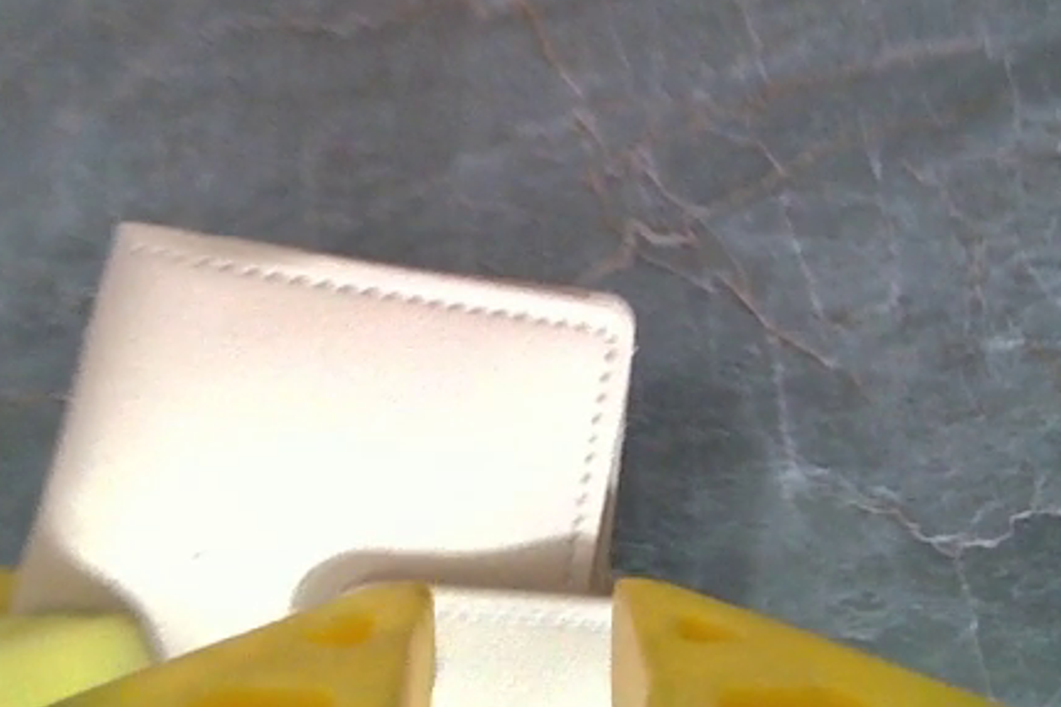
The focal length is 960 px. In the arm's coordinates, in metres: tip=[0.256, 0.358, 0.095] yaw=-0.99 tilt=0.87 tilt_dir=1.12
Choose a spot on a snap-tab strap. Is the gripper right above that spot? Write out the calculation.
Snap-tab strap: at (514, 681)
Where the gripper would land: (773, 587)
Offset right in the image ≈ -0.020 m
Offset up in the image ≈ -0.010 m
Image right, in the arm's axes = (cos(yaw), sin(yaw)) = (cos(-0.99), sin(-0.99)) = (0.549, -0.836)
Image up, in the arm's axes = (-sin(yaw), cos(yaw)) = (0.836, 0.549)
Move = offset right · image right + offset up · image up = -0.020 · (0.549, -0.836) + (-0.010) · (0.836, 0.549) = (-0.019, 0.011) m
New position = tip + move = (0.256, 0.358) + (-0.019, 0.011) = (0.237, 0.369) m
Length of the move = √((-0.019)² + 0.011²) = 0.022 m
Lined up (within 0.02 m)? 0.022 ≥ 0.02, so no
